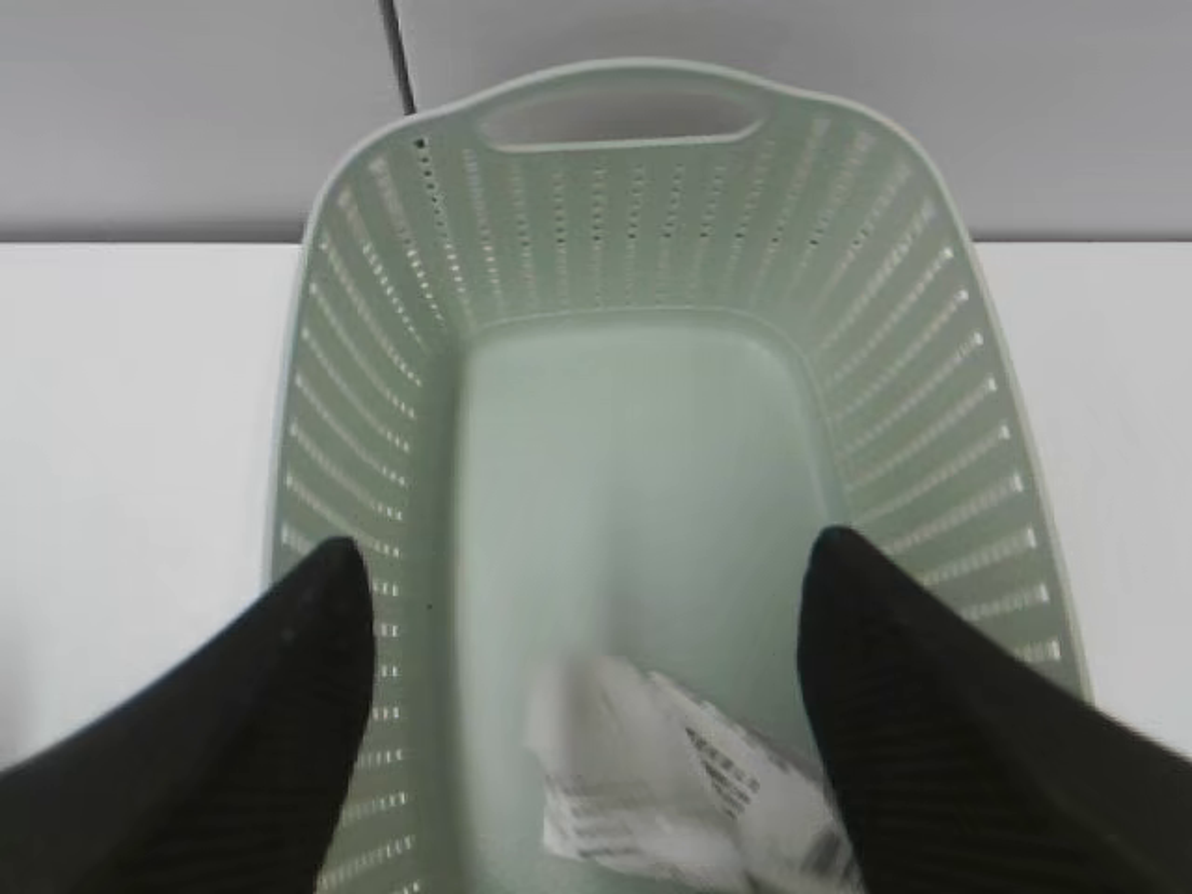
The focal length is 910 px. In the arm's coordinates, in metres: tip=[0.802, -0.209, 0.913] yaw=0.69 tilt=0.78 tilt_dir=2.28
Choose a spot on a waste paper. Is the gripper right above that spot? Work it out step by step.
Waste paper: at (671, 783)
Where the gripper would land: (593, 678)
Gap right in the picture ≈ 0.020 m
Gap up in the picture ≈ -0.026 m
Picture right, in the arm's axes = (cos(yaw), sin(yaw)) = (cos(0.69), sin(0.69)) = (0.771, 0.637)
Picture up, in the arm's axes = (-sin(yaw), cos(yaw)) = (-0.637, 0.771)
Move = gap right × picture right + gap up × picture up = 0.020 × (0.771, 0.637) + (-0.026) × (-0.637, 0.771) = (0.032, -0.007) m
Target = tip + move = (0.802, -0.209) + (0.032, -0.007) = (0.834, -0.216) m
Distance to move = √(0.032² + (-0.007)²) = 0.033 m
Lined up (within 0.02 m)? 0.033 ≥ 0.02, so no
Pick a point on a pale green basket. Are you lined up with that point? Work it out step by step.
Pale green basket: at (373, 280)
Where the gripper would land: (593, 678)
Gap right in the picture ≈ -0.052 m
Gap up in the picture ≈ 0.091 m
Picture right, in the arm's axes = (cos(yaw), sin(yaw)) = (cos(0.69), sin(0.69)) = (0.771, 0.637)
Picture up, in the arm's axes = (-sin(yaw), cos(yaw)) = (-0.637, 0.771)
Move = gap right × picture right + gap up × picture up = -0.052 × (0.771, 0.637) + 0.091 × (-0.637, 0.771) = (-0.098, 0.037) m
Target = tip + move = (0.802, -0.209) + (-0.098, 0.037) = (0.704, -0.172) m
Distance to move = √((-0.098)² + 0.037²) = 0.105 m
Lined up (within 0.02 m)? 0.105 ≥ 0.02, so no
